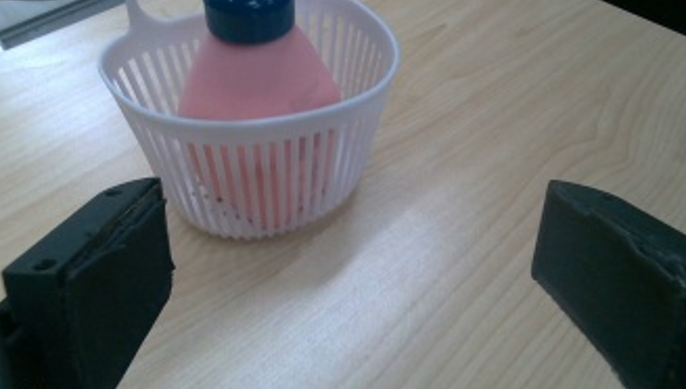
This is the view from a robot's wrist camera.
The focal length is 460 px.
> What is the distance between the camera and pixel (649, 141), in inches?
13.2 in.
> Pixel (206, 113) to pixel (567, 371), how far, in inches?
8.5 in.
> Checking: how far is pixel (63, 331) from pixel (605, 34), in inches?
18.8 in.
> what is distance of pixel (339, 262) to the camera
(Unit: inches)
10.1 in.
